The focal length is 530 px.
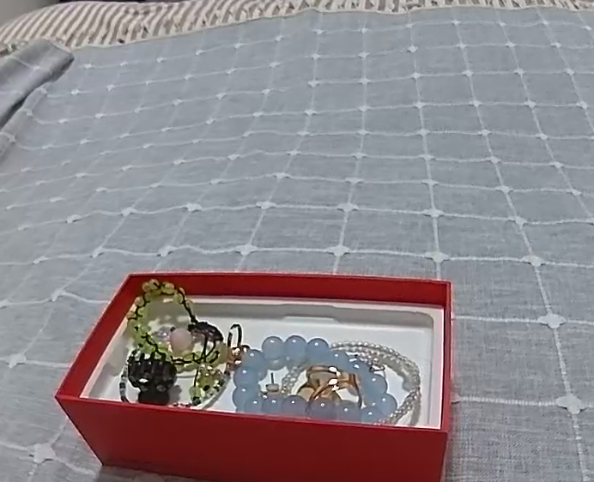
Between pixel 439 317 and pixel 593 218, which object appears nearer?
pixel 439 317

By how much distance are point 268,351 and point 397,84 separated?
56.0 cm

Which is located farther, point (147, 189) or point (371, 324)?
point (147, 189)

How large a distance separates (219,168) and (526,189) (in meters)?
0.326

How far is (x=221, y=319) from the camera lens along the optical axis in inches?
11.05

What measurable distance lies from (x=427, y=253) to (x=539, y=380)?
0.475ft

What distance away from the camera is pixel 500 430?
239mm

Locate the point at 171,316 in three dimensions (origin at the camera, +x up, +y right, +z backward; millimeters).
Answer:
(-40, -70, -285)

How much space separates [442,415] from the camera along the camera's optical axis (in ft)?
0.648

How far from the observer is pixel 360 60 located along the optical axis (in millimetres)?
772

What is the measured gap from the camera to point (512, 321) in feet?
1.020

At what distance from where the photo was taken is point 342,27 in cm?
83.3

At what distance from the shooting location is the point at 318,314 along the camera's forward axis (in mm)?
272

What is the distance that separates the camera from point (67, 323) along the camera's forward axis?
0.367 m

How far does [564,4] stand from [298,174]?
1.984 feet

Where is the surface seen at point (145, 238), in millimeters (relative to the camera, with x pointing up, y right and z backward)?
(6, -135, -463)

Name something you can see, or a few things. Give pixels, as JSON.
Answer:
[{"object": "pale blue bead bracelet", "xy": [303, 382]}]

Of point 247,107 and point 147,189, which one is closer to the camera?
point 147,189
